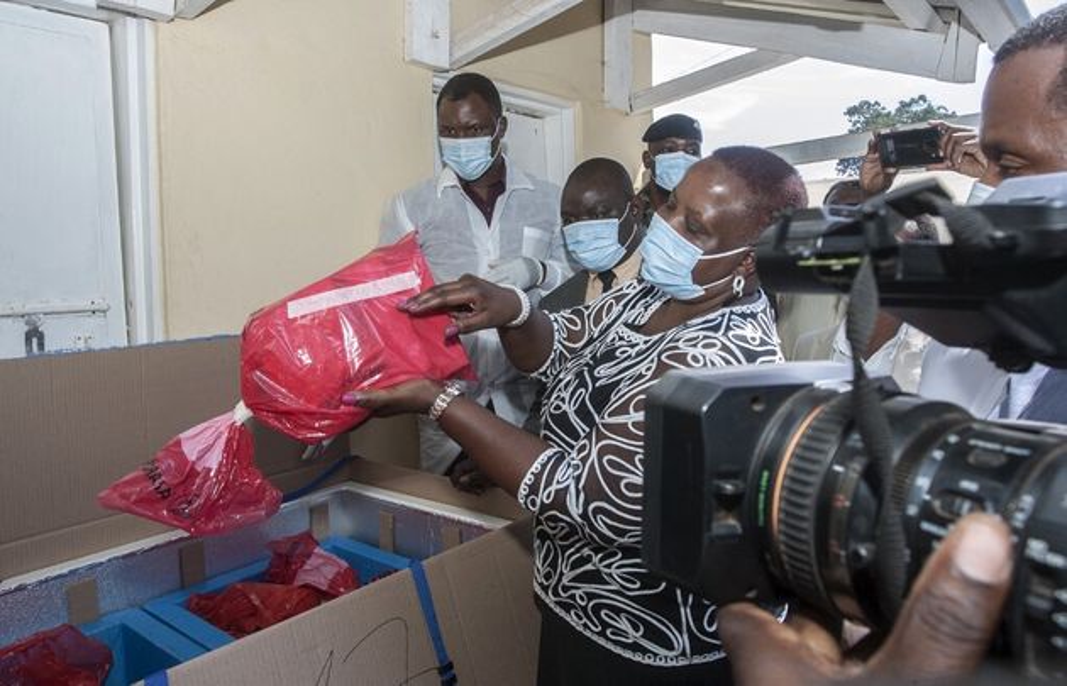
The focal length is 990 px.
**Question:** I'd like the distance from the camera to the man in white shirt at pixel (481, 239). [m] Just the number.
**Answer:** 2.476

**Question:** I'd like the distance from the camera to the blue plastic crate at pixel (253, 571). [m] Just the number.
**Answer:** 1.924

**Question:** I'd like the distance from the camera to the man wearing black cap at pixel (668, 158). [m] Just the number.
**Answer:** 2.705

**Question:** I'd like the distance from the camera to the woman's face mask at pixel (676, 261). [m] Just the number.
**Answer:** 1.367

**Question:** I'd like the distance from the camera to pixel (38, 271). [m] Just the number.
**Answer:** 2.045

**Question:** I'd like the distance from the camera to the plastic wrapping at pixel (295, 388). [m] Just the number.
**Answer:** 1.400

